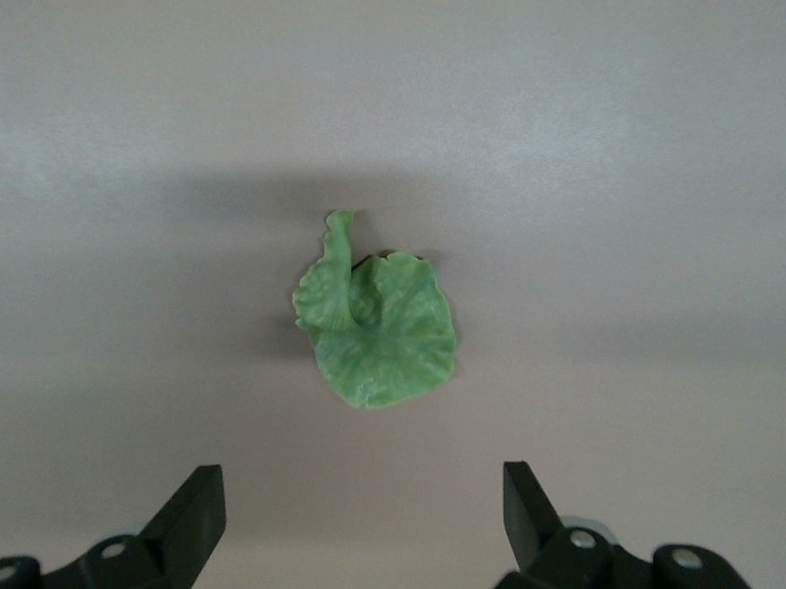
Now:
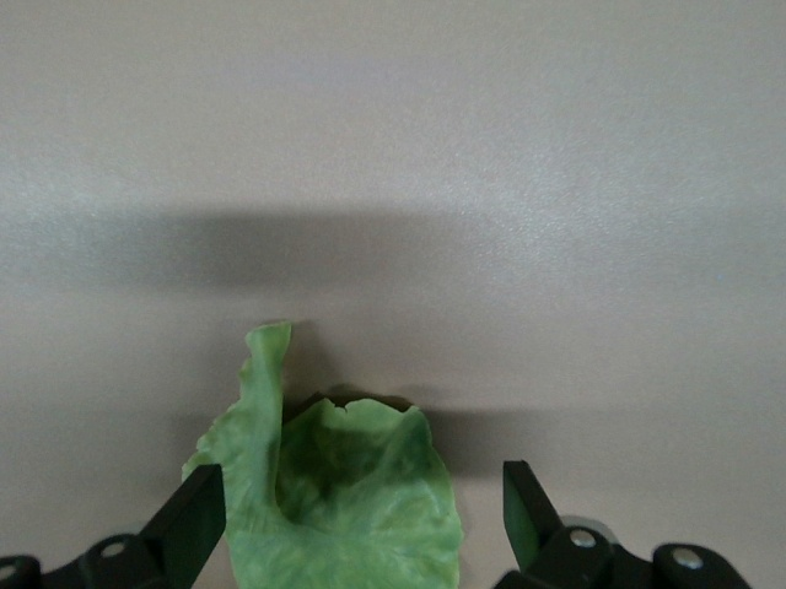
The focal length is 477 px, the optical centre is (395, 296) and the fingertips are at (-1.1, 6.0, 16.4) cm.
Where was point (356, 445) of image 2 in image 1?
[393, 281]
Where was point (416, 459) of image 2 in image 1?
[428, 294]
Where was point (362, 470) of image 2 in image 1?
[397, 297]
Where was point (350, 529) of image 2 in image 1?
[389, 334]
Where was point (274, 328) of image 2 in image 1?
[344, 212]
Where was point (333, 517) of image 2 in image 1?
[379, 324]
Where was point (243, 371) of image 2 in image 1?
[326, 239]
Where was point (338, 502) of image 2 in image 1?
[382, 315]
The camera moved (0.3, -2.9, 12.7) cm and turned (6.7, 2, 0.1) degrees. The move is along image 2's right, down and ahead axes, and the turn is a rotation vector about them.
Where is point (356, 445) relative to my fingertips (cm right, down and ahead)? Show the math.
In image 1: (393, 281)
Lens distortion: small
With the camera's turn undone = (393, 281) rotated by (-6.7, -2, -0.1) degrees = (376, 337)
Disparity in y = 337 - 445 = -108 px
Pixels from centre = 337 - 296 = 41 px
Depth = (focal length * move down - pixels from centre * move ahead) / disparity = (477 * (-2.9) - 41 * 12.7) / (-108) = (-1383.3 - 520.7) / (-108) = -1904 / (-108) = 17.6 cm
Right of the camera = (x - centre x) * depth / focal length = (356 - 395) * 17.6 / 477 = -1.4 cm
Down from the camera = (y - centre y) * depth / focal length = (445 - 296) * 17.6 / 477 = 5.5 cm
Offset = (right, down, depth) - fingertips = (-1.4, 5.5, 17.6) - (-1.1, 6.0, 16.4) = (-0.3, -0.5, 1.2) cm
Between the fingers? maybe
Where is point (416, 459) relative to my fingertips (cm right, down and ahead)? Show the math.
In image 1: (428, 294)
Lens distortion: small
With the camera's turn undone = (428, 294) rotated by (-6.7, -2, -0.1) degrees = (411, 350)
Disparity in y = 350 - 459 = -109 px
Pixels from centre = 350 - 296 = 54 px
Depth = (focal length * move down - pixels from centre * move ahead) / disparity = (477 * (-2.9) - 54 * 12.7) / (-109) = (-1383.3 - 685.8) / (-109) = -2069.1 / (-109) = 19.0 cm
Right of the camera = (x - centre x) * depth / focal length = (416 - 395) * 19.0 / 477 = 0.8 cm
Down from the camera = (y - centre y) * depth / focal length = (459 - 296) * 19.0 / 477 = 6.5 cm
Offset = (right, down, depth) - fingertips = (0.8, 6.5, 19.0) - (-1.1, 6.0, 16.4) = (1.9, 0.5, 2.6) cm
Between the fingers? no
